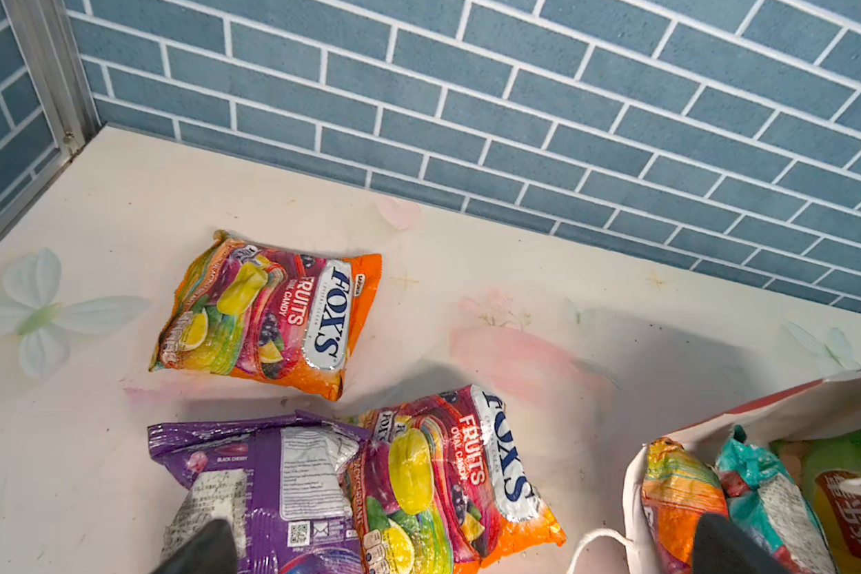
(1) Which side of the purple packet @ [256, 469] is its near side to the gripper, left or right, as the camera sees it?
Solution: right
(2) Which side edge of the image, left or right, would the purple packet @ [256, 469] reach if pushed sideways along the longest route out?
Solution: right
